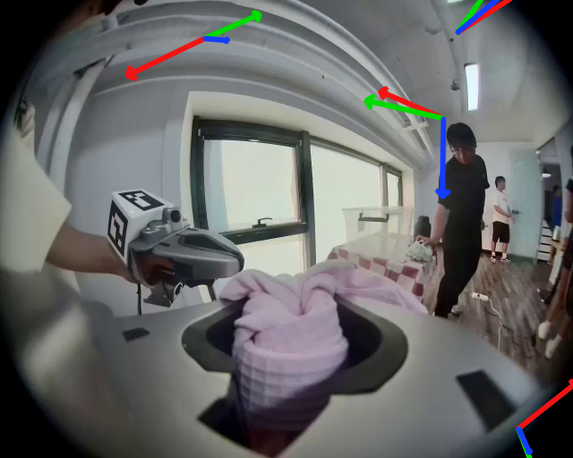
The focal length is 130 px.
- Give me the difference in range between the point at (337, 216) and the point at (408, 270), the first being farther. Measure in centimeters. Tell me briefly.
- Close to 95.6 cm.
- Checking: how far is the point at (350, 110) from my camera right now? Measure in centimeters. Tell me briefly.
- 98.6 cm, roughly.
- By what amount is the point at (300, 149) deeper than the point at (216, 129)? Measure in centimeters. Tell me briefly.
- Roughly 32.9 cm.
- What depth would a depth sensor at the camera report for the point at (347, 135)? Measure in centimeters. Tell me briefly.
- Roughly 114.1 cm.
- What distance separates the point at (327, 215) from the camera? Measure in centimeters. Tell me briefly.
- 141.7 cm from the camera.
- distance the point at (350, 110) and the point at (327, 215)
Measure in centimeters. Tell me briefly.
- About 109.5 cm apart.
